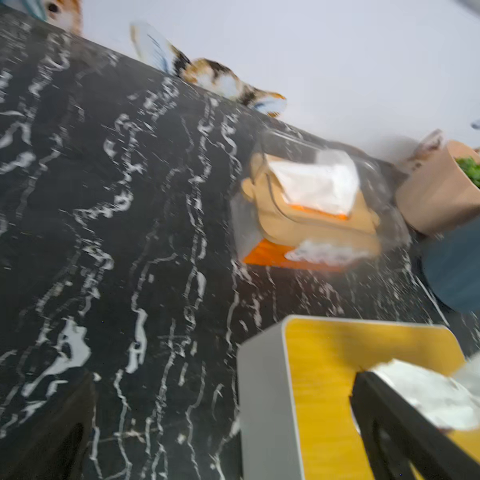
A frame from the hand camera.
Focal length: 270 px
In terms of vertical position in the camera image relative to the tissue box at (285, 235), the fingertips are further down.
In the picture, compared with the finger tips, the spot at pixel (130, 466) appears lower.
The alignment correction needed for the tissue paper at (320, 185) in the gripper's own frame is 94 mm to the right and 7 mm up.
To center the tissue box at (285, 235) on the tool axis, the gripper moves 58 mm to the right and 35 mm down.
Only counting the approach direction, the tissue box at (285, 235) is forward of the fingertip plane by 178 mm.
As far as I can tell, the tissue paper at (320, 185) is 270 mm from the camera.
